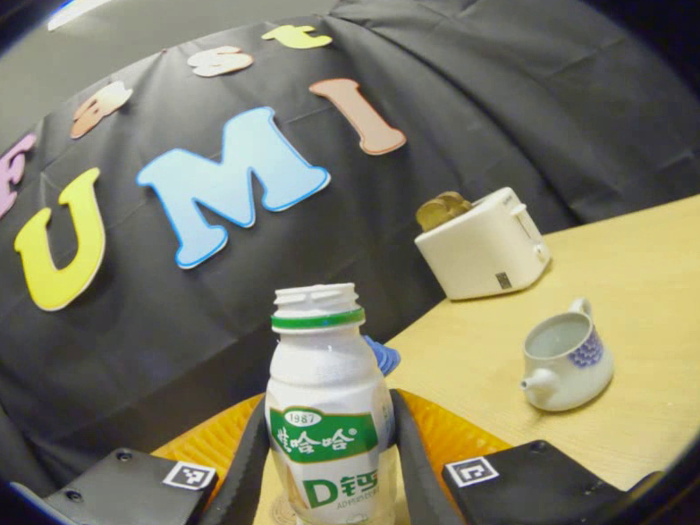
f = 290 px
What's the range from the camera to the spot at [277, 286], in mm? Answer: Depth: 531mm.
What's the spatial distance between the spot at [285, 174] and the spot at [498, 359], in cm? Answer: Estimated: 54.1cm.
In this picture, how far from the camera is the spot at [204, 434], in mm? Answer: Somewhere near 83mm.
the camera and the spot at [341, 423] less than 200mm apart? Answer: yes
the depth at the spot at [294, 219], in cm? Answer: The depth is 56.2cm.
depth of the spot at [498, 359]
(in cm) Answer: Somewhere near 30.4cm.
